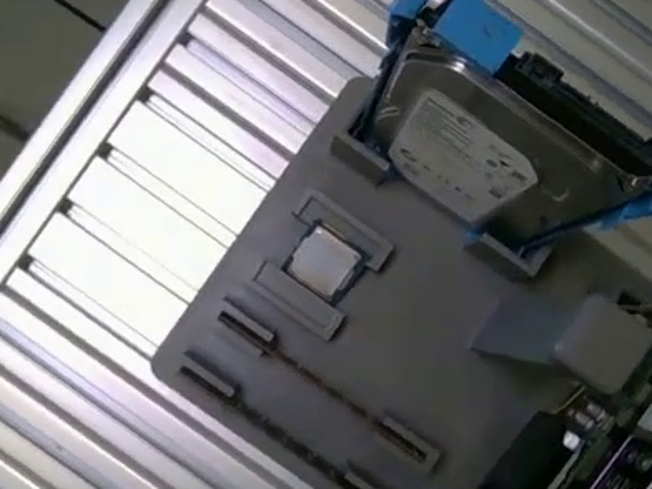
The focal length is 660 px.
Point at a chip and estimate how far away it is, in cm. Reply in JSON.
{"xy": [321, 258], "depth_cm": 36.0}
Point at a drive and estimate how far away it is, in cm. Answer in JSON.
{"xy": [483, 147], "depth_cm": 26.5}
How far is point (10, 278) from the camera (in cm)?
37.5
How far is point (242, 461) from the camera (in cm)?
37.8
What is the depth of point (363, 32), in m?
0.375
